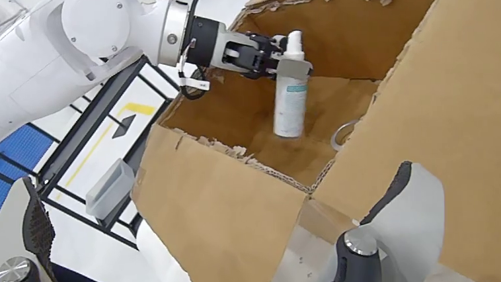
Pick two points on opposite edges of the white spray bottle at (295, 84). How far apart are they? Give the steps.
Physical size ≈ 4.0 cm
Edge pixels: (275, 82), (307, 86)
Apparent size = √((307 - 275)² + (86 - 82)²) = 32 px
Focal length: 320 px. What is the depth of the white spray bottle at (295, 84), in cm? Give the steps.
Depth = focal length × physical size / apparent size = 320 × 4.0 / 32 = 40.0 cm
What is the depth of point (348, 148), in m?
0.21
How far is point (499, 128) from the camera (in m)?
0.17
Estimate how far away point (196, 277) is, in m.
0.27
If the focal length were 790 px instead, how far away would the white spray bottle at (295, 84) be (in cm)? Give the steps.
Depth = focal length × physical size / apparent size = 790 × 4.0 / 32 = 98.8 cm
